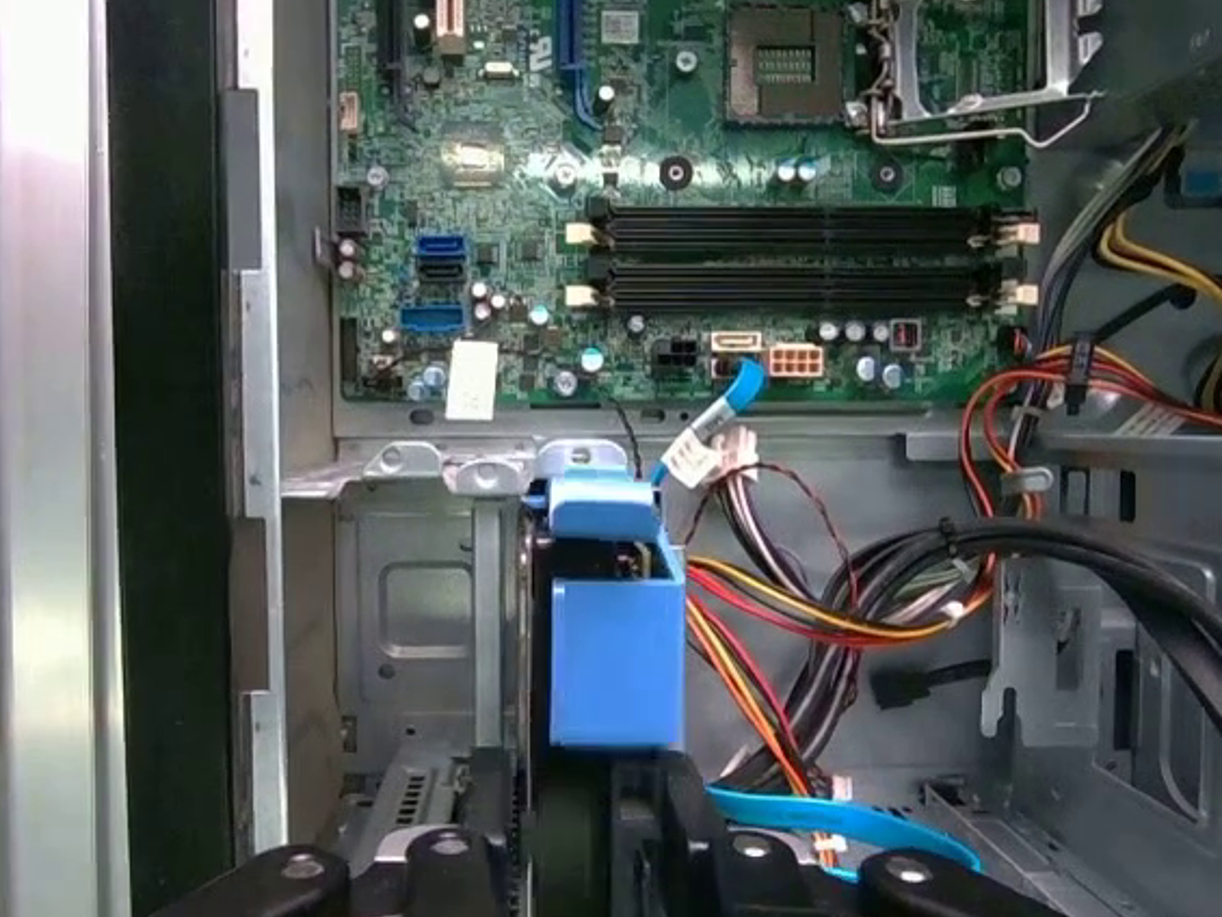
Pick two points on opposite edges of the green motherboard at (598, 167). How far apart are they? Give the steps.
Physical span ≈ 24.2 cm
Edges: (338, 167), (1024, 167)
Span in the image = 1024 − 338 = 686 px
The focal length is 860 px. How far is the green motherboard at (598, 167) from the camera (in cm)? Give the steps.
Distance = focal length × physical span / span in the image = 860 × 24.2 / 686 = 30.3 cm
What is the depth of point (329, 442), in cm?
30.4
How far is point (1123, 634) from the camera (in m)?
0.312
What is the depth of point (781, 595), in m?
0.249
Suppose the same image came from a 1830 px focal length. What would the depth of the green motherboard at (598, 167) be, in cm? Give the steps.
Distance = focal length × physical span / span in the image = 1830 × 24.2 / 686 = 64.6 cm
